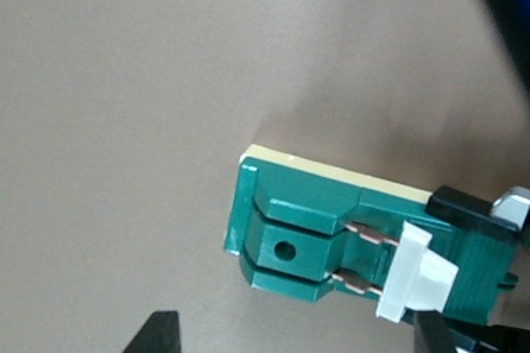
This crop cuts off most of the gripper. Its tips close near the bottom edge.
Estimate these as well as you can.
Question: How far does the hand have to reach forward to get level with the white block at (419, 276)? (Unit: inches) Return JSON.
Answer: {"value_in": 1.7}

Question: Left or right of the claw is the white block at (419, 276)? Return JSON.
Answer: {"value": "right"}

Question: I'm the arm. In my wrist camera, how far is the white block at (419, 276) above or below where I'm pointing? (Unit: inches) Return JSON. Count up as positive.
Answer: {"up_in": 0.1}

